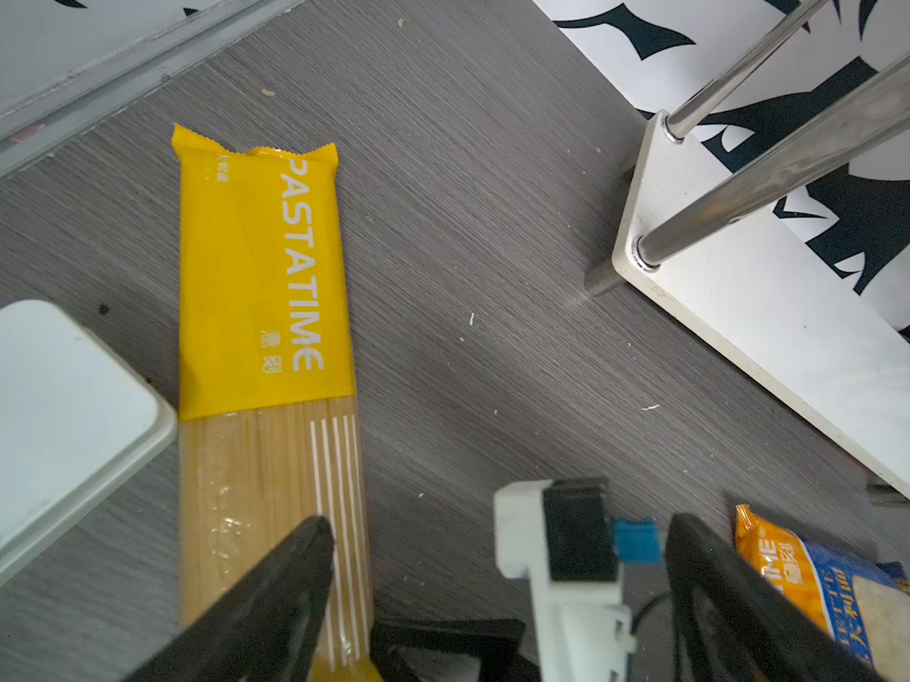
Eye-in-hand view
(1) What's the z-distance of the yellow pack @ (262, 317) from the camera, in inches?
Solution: 8.4 in
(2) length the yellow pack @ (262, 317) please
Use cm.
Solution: 14.6 cm
